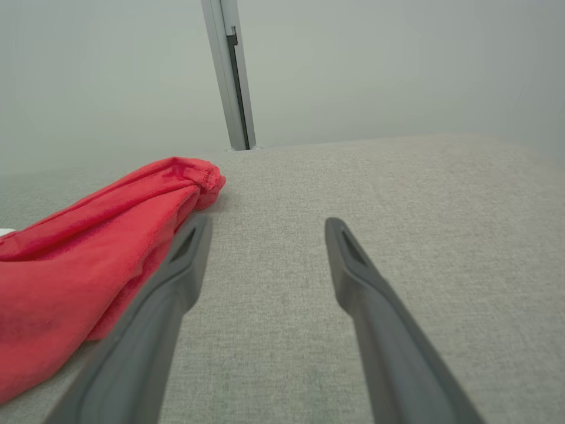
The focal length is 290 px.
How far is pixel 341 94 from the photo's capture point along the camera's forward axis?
24.53 inches

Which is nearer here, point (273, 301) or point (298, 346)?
point (298, 346)

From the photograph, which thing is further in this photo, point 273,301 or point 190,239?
point 273,301

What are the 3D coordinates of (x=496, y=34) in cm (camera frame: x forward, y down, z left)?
(54.6, -34.3, -41.4)

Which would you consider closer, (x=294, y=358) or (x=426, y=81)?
(x=294, y=358)

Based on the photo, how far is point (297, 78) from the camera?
60.6 cm

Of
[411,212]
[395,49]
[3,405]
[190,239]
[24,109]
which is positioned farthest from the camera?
[24,109]

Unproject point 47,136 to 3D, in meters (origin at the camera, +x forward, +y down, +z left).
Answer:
(0.687, -0.192, 0.594)

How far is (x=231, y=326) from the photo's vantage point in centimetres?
18.0

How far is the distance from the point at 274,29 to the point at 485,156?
1.453 ft

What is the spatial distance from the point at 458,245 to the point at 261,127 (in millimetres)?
537

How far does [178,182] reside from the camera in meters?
0.236

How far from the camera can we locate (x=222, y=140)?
0.689 m

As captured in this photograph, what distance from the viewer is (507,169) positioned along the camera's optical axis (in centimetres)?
31.1

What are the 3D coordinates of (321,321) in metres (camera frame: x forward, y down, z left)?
(0.180, 0.068, -0.024)

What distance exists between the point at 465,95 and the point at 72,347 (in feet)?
2.494

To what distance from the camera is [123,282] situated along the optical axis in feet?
0.569

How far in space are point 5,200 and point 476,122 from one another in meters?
0.869

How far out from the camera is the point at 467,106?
62.9 cm

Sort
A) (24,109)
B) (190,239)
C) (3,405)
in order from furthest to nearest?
(24,109) → (3,405) → (190,239)

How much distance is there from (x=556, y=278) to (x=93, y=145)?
86.2 centimetres

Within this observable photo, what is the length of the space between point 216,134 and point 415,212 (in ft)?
1.765

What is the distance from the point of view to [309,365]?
16.0 centimetres
